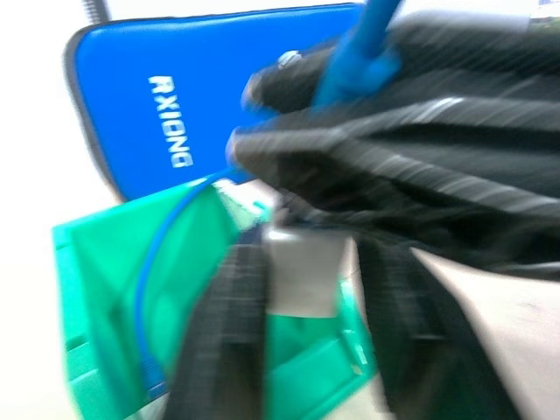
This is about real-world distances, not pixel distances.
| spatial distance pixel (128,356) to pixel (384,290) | 183 millimeters |
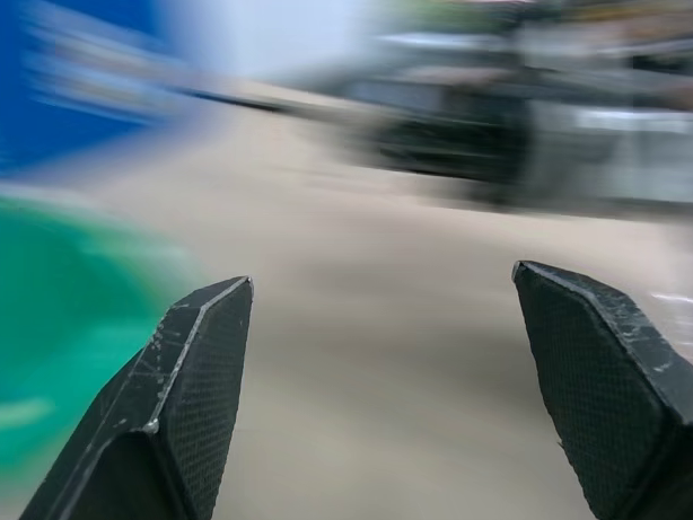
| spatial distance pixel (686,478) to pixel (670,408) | 10 millimeters |
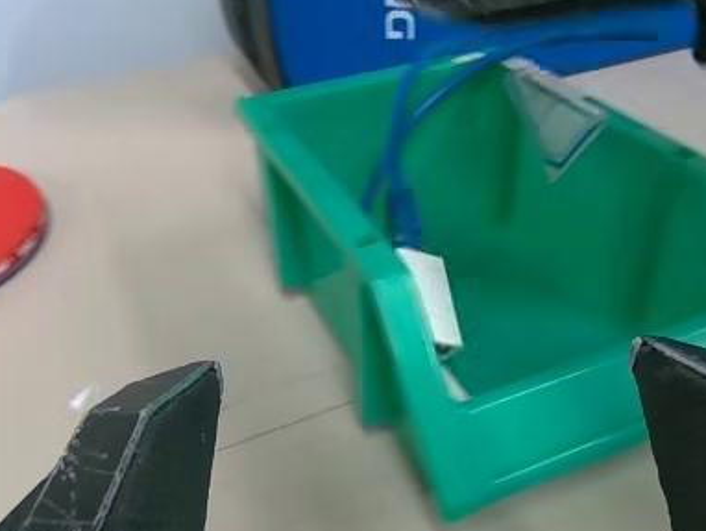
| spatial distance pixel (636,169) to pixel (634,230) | 20 millimeters |
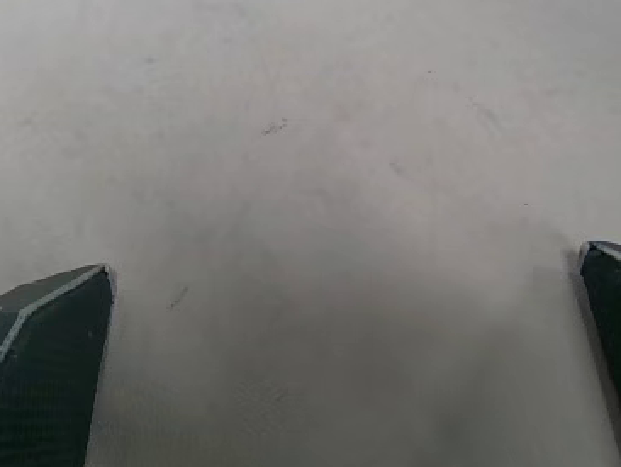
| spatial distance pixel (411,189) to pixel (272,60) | 39 millimeters |
